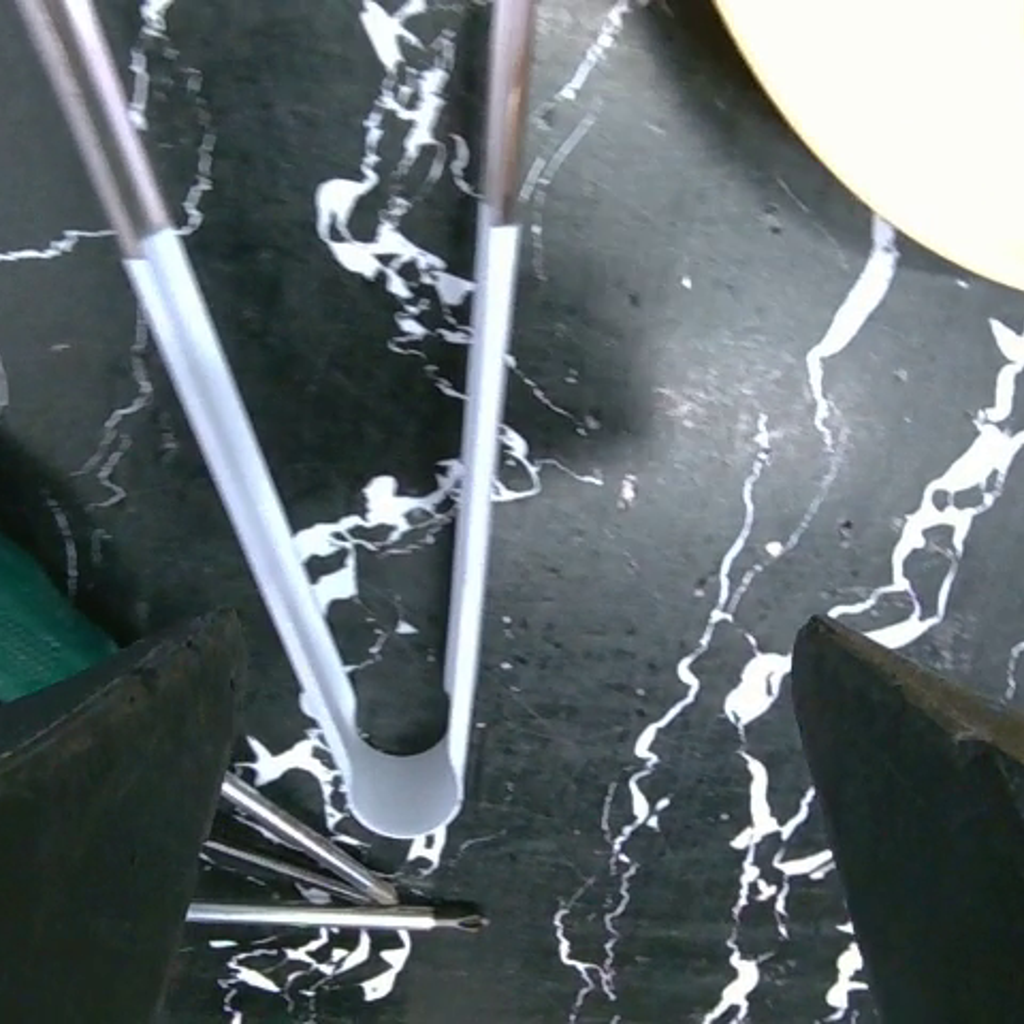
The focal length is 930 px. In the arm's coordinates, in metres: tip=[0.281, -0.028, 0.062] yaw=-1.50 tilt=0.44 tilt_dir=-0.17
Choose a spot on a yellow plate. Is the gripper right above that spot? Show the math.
Yellow plate: pixel (926, 90)
Where the gripper would land: (492, 514)
Gap right in the picture ≈ 0.072 m
Gap up in the picture ≈ 0.079 m
Picture right, in the arm's axes = (cos(yaw), sin(yaw)) = (cos(-1.50), sin(-1.50)) = (0.071, -0.997)
Picture up, in the arm's axes = (-sin(yaw), cos(yaw)) = (0.997, 0.071)
Move = gap right × picture right + gap up × picture up = 0.072 × (0.071, -0.997) + 0.079 × (0.997, 0.071) = (0.084, -0.066) m
Goal = tip + move = (0.281, -0.028) + (0.084, -0.066) = (0.365, -0.094) m
Length of the move = √(0.084² + (-0.066)²) = 0.107 m
Lined up (within 0.02 m)? 0.107 ≥ 0.02, so no
